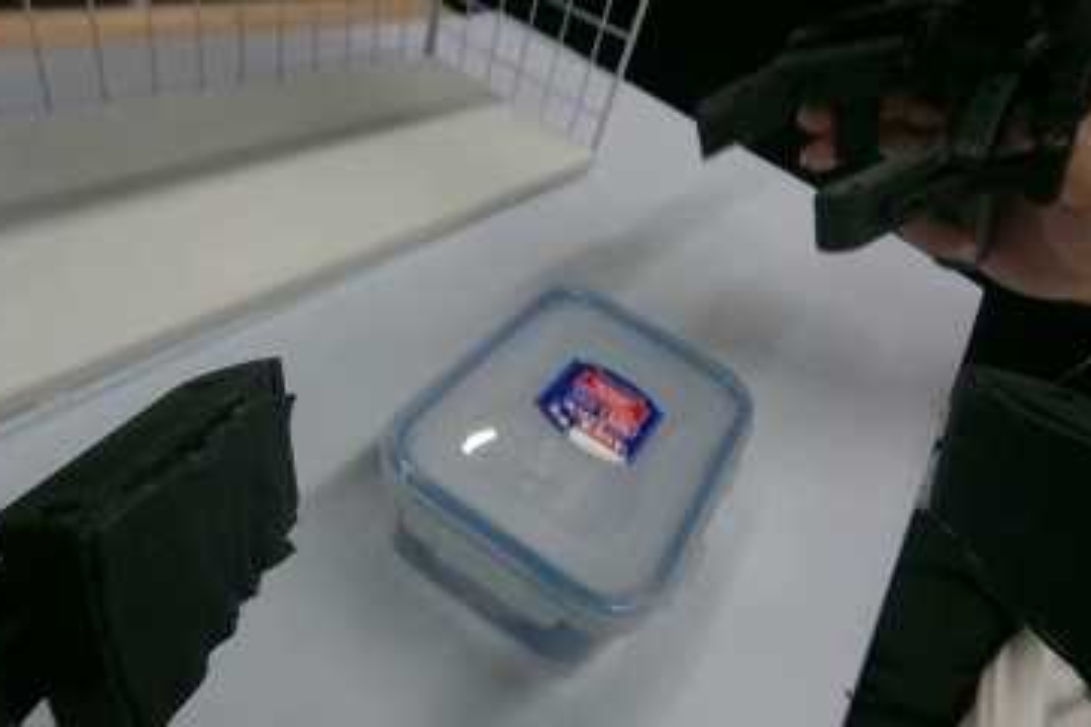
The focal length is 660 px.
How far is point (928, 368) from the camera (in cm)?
39.7
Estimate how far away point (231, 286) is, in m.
0.262
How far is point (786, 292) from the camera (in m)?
0.412
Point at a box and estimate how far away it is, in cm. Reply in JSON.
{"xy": [568, 452], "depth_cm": 20.0}
